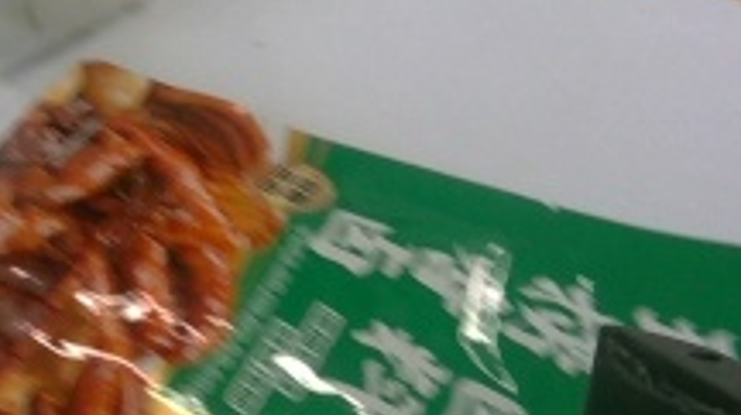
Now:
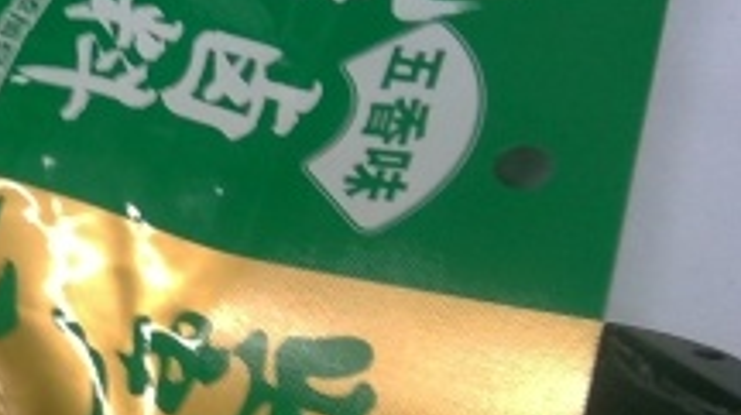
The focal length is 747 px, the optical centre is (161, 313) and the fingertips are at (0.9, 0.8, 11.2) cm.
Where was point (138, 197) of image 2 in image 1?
out of view
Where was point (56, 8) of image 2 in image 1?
[346, 330]
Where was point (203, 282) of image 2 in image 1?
out of view
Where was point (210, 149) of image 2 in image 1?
out of view
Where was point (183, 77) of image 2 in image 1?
out of view
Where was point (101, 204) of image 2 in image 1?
out of view
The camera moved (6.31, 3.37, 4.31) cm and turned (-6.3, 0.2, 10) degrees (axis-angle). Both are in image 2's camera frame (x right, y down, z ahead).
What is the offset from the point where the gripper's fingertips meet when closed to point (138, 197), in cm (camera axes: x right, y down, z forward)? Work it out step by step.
Match in image 1: out of view, so can't triangulate
Estimated depth ≈ 12.0 cm
Right of the camera = (x - centre x) × depth / focal length = (138 - 161) × 12.0 / 747 = -0.4 cm
Down from the camera = (y - centre y) × depth / focal length = (197 - 313) × 12.0 / 747 = -1.9 cm
Offset = (right, down, depth) - fingertips = (-0.4, -1.9, 12.0) - (0.9, 0.8, 11.2) = (-1.3, -2.7, 0.8) cm
Between the fingers? no
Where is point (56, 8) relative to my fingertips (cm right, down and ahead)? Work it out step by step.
Match in image 1: (346, 330)
Lens distortion: small
Corrected for the turn = (346, 330) rotated by (6.3, -0.2, -10) degrees = (337, 216)
Disparity in x = 337 - 56 = 281 px
Pixels from centre = 337 - 161 = 176 px
Depth = (focal length × move right - pixels from centre × move ahead) / disparity = (747 × 6.31 - 176 × 4.31) / 281 = (4713.57 - 758.56) / 281 = 3955.01 / 281 = 14.1 cm
Right of the camera = (x - centre x) × depth / focal length = (56 - 161) × 14.1 / 747 = -2.0 cm
Down from the camera = (y - centre y) × depth / focal length = (8 - 313) × 14.1 / 747 = -5.8 cm
Offset = (right, down, depth) - fingertips = (-2.0, -5.8, 14.1) - (0.9, 0.8, 11.2) = (-2.9, -6.6, 2.9) cm
Between the fingers? no
